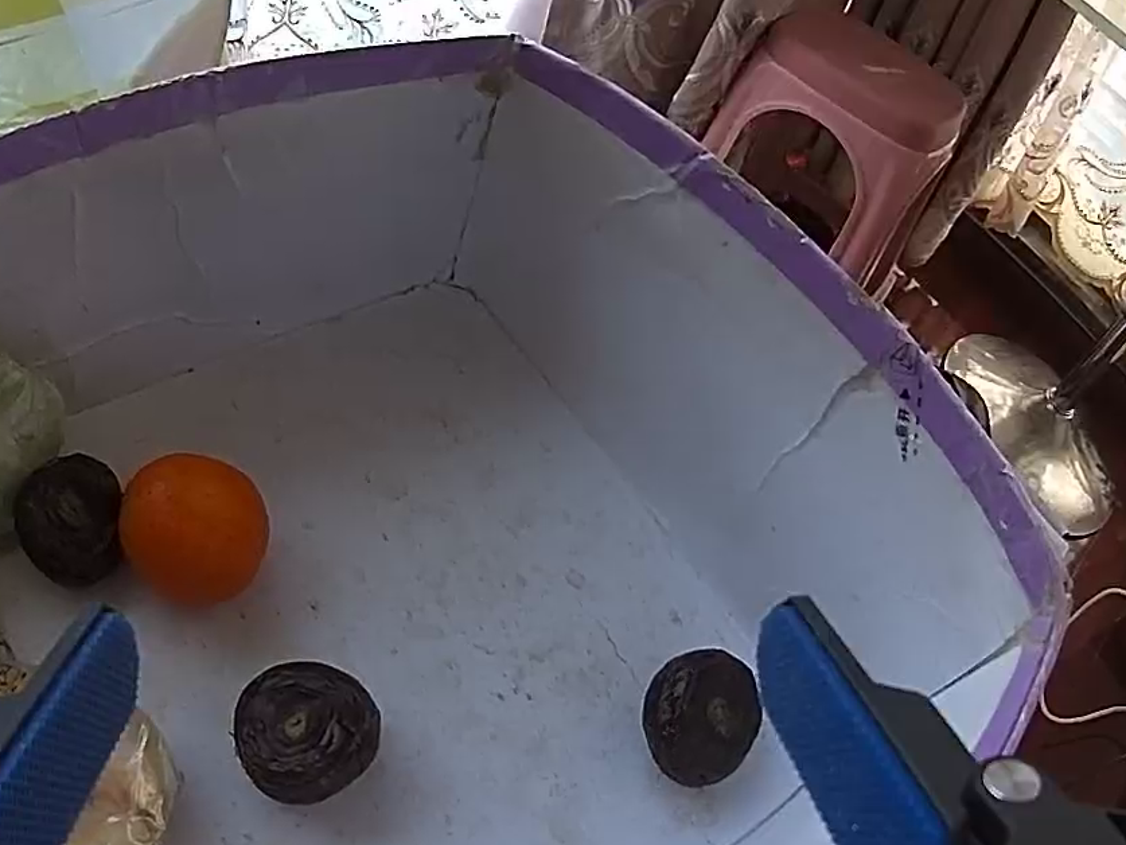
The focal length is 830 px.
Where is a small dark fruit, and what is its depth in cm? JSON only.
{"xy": [307, 721], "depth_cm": 20.4}
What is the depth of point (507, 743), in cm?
23.0
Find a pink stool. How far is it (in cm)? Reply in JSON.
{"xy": [891, 108], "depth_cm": 86.4}
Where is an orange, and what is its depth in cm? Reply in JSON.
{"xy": [195, 514], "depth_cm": 22.2}
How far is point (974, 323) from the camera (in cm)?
134.4
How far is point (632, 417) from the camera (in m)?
0.286
